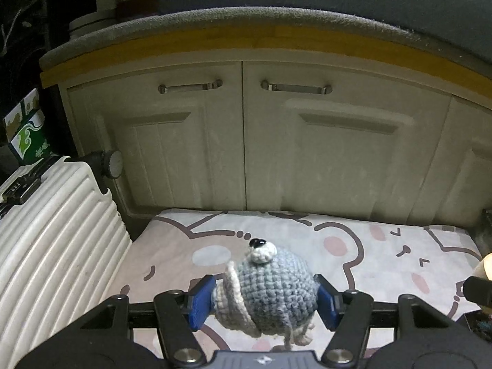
Tell me the width of the grey crocheted toy in the real world. Answer in m.
Answer: 0.049
What is the depth value of the grey crocheted toy in m?
Answer: 0.114
Tell me how far into the scene the cartoon bear mat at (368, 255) sits, measured from the camera. Answer in m.
Answer: 0.426
Work out how far the cartoon bear mat is from the grey crocheted toy at (269, 297). Answer in m.
Answer: 0.362
